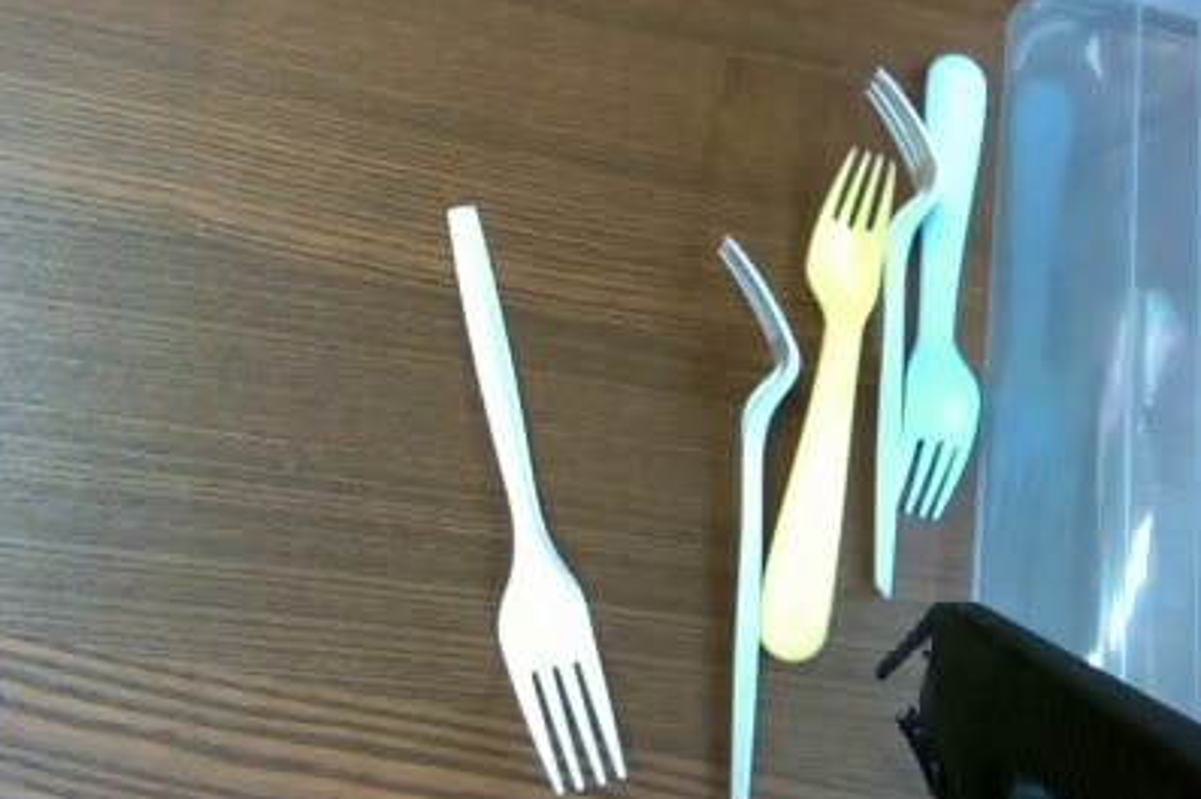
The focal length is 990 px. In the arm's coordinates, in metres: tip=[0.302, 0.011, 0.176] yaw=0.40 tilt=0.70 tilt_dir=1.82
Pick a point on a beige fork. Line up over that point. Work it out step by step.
Beige fork: pixel (854, 225)
Going straight down, the gripper lands at: (370, 576)
Error right in the picture ≈ 0.153 m
Error up in the picture ≈ 0.111 m
Picture right, in the arm's axes = (cos(yaw), sin(yaw)) = (cos(0.40), sin(0.40)) = (0.921, 0.389)
Picture up, in the arm's axes = (-sin(yaw), cos(yaw)) = (-0.389, 0.921)
Move = error right · picture right + error up · picture up = 0.153 · (0.921, 0.389) + 0.111 · (-0.389, 0.921) = (0.098, 0.162) m
New position = tip + move = (0.302, 0.011) + (0.098, 0.162) = (0.400, 0.173) m
Length of the move = √(0.098² + 0.162²) = 0.189 m
Already lined up (within 0.02 m)? 0.189 ≥ 0.02, so no
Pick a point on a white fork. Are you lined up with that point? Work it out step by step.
White fork: pixel (552, 652)
Going straight down, the gripper lands at: (370, 576)
Error right in the picture ≈ 0.051 m
Error up in the picture ≈ -0.020 m
Picture right, in the arm's axes = (cos(yaw), sin(yaw)) = (cos(0.40), sin(0.40)) = (0.921, 0.389)
Picture up, in the arm's axes = (-sin(yaw), cos(yaw)) = (-0.389, 0.921)
Move = error right · picture right + error up · picture up = 0.051 · (0.921, 0.389) + (-0.020) · (-0.389, 0.921) = (0.055, 0.001) m
New position = tip + move = (0.302, 0.011) + (0.055, 0.001) = (0.357, 0.012) m
Length of the move = √(0.055² + 0.001²) = 0.055 m
Lined up (within 0.02 m)? 0.055 ≥ 0.02, so no
